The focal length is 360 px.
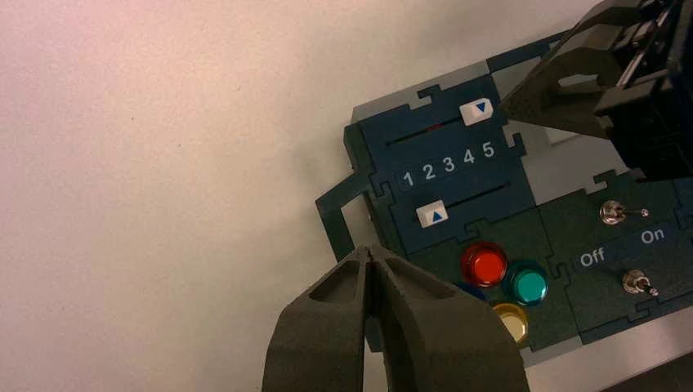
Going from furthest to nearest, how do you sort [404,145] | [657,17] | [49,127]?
[49,127] → [404,145] → [657,17]

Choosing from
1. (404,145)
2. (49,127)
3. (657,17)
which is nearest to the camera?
(657,17)

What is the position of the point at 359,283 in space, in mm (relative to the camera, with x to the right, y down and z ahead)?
(4, 24, 100)

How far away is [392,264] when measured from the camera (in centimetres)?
11.4

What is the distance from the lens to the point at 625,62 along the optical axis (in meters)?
0.151

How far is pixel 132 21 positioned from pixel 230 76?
10.3 centimetres

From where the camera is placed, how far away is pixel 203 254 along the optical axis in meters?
0.331

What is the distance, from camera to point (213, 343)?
0.334 m

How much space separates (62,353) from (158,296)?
10.6 centimetres

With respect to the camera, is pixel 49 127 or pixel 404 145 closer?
pixel 404 145

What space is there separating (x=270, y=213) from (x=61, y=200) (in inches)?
7.66

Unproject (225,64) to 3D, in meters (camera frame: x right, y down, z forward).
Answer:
(-0.111, -0.123, 0.325)

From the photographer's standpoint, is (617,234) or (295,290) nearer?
(617,234)

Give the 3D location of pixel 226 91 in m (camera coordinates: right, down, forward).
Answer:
(-0.110, -0.098, 0.326)

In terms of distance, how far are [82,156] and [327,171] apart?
0.227 meters

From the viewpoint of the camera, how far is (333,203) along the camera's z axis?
24.6 cm

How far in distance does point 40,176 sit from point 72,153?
37 mm

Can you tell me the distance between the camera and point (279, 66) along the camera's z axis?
32.6 cm

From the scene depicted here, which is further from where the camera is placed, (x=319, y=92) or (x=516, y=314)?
(x=319, y=92)

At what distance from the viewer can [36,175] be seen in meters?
0.325

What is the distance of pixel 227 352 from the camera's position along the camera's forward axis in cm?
33.5

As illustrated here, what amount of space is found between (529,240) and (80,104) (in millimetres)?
400

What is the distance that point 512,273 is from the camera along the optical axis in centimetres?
24.8
